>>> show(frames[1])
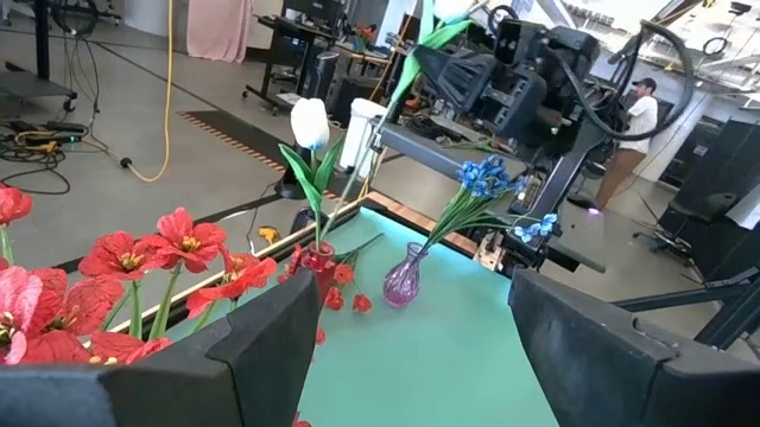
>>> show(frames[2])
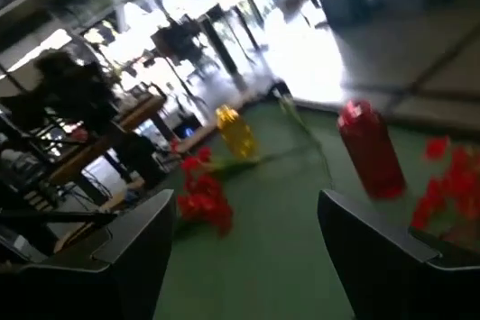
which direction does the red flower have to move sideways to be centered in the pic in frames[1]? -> right
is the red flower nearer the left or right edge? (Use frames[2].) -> right
